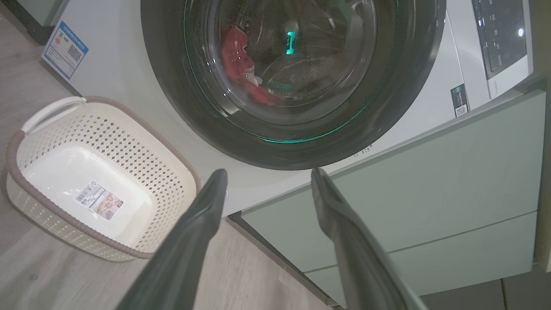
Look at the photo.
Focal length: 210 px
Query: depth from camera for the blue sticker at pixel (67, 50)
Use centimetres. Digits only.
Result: 43.3
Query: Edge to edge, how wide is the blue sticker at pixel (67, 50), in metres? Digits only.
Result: 0.079
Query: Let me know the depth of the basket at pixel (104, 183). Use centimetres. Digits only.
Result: 48.4
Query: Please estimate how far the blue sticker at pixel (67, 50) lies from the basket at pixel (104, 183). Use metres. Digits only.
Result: 0.302
